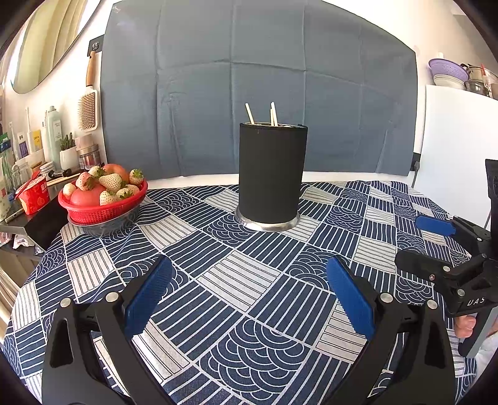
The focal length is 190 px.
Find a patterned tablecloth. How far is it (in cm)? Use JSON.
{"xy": [218, 280], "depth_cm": 20.5}
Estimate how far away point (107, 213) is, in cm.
22.2
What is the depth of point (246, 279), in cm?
20.9
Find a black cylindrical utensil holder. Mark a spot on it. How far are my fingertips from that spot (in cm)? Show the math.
Where the fingertips would meet: at (247, 252), depth ≈ 13.1 cm
Black cylindrical utensil holder: at (273, 173), depth ≈ 26.5 cm
Ahead = object depth - fingertip depth = 26.5 - 13.1 = 13.4 cm
Right of the fingertips ≈ 3.5 cm
Down from the fingertips ≈ -7.6 cm
Total distance = sqrt(ahead^2 + right^2 + down^2) = sqrt(13.4^2 + 3.5^2 + (-7.6)^2) = 15.8 cm
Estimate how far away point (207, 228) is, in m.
0.299
